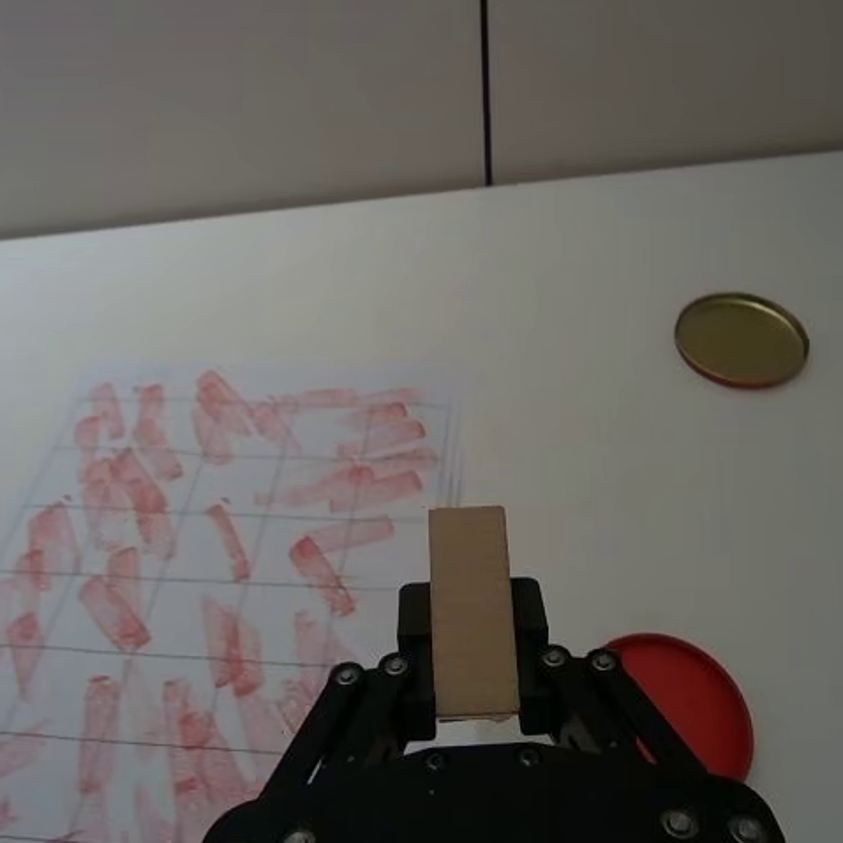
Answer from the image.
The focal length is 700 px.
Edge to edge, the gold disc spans 64 millimeters.
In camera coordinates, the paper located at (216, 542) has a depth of 302 millimeters.
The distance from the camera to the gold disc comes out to 350 millimeters.
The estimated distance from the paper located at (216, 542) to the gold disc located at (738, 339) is 269 millimeters.
